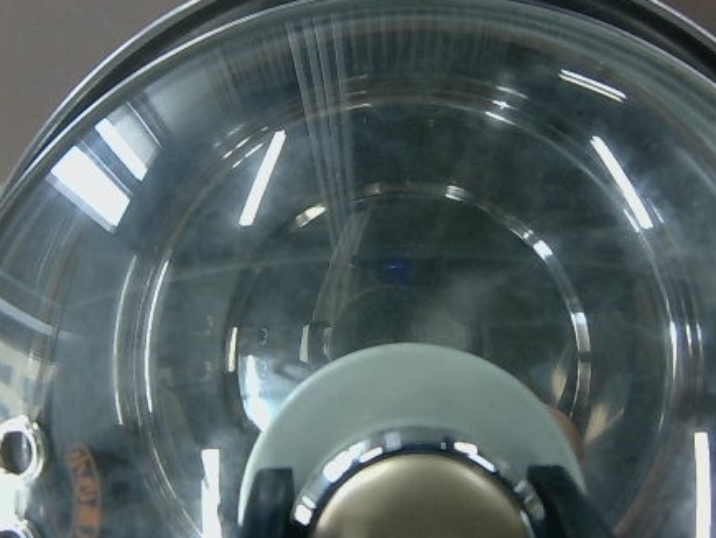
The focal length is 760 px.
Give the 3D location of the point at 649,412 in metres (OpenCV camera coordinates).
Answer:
(0.096, 0.047, 0.253)

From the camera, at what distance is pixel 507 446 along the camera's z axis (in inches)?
5.63

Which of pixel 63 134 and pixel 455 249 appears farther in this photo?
pixel 455 249

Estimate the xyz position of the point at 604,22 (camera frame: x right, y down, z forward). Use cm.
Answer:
(5.9, -5.9, 17.8)

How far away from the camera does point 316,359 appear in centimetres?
25.9

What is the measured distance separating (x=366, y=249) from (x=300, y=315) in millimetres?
31

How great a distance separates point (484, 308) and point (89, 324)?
0.418 feet

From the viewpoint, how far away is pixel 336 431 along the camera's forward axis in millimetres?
143

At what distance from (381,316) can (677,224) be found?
100 mm

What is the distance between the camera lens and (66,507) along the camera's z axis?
20.6 cm

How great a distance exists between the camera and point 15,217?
0.631 ft

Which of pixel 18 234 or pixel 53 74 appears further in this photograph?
pixel 53 74

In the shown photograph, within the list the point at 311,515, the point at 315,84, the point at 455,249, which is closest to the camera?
the point at 311,515

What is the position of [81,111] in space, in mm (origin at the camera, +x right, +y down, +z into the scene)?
(-70, -40, 190)

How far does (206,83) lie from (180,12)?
0.064 feet

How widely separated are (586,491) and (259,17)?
0.609ft

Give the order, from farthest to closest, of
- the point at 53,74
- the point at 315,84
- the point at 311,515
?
the point at 53,74 → the point at 315,84 → the point at 311,515

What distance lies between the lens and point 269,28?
0.189 metres

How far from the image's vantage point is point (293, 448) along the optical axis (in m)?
0.148

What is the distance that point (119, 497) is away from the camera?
217 millimetres

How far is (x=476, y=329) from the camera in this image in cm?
26.3

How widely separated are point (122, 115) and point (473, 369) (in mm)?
111

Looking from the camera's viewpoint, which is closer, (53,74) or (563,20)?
(563,20)
